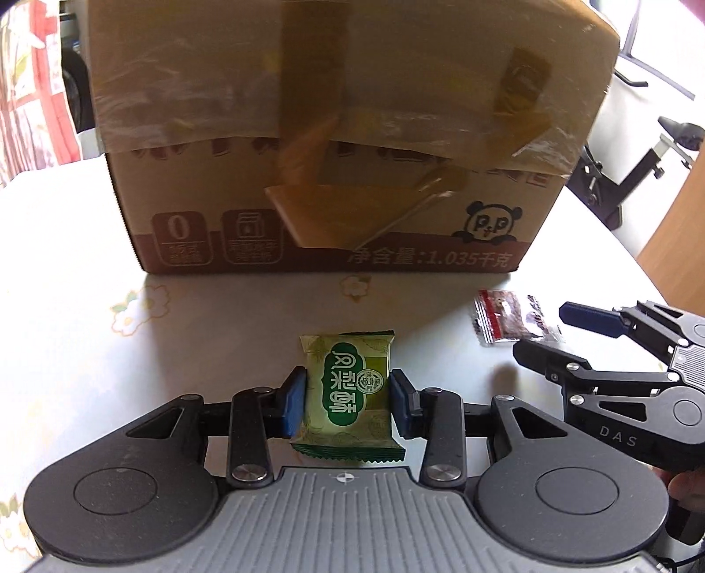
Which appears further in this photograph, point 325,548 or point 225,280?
point 225,280

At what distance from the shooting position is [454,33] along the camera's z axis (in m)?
0.10

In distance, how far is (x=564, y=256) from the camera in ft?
0.86

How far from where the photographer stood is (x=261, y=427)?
0.08 metres

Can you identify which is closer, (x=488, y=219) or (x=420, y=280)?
(x=488, y=219)

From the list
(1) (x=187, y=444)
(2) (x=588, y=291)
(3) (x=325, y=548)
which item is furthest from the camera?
(2) (x=588, y=291)

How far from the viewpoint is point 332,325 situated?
0.19 m

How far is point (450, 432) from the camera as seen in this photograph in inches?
2.99

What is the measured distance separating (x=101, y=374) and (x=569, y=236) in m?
0.42

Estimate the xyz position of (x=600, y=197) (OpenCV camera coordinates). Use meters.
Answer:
(0.987, -0.386, 0.950)

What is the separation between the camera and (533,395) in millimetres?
174

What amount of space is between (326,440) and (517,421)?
7.1 centimetres

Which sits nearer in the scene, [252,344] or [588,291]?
[252,344]

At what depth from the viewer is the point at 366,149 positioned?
0.15m

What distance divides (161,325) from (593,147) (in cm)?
176.2

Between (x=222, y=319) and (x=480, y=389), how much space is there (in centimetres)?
15.5

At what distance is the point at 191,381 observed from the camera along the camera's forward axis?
156mm

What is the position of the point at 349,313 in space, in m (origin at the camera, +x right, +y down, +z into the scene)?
(0.002, 0.009, 0.196)

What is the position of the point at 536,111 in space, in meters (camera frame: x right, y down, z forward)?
(0.103, -0.100, 0.134)

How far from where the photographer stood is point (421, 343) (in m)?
0.19

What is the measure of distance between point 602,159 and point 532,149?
1.54m

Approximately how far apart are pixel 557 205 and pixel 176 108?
40.1 centimetres

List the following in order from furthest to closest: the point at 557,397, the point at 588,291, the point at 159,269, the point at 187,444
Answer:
1. the point at 588,291
2. the point at 159,269
3. the point at 557,397
4. the point at 187,444
